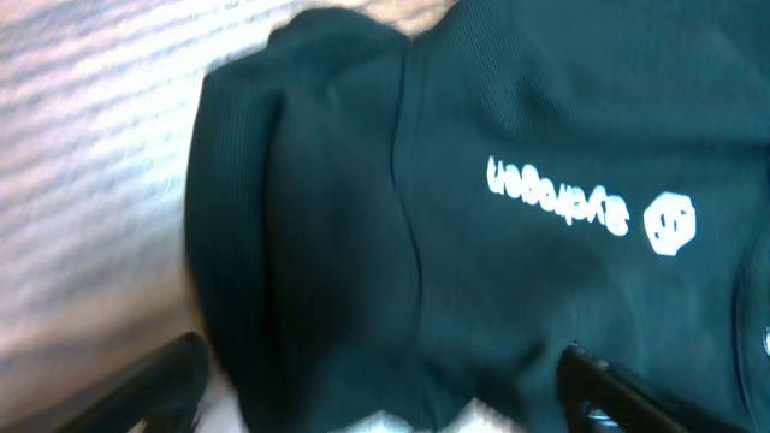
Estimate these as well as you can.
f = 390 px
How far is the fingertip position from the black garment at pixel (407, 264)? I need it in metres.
0.040
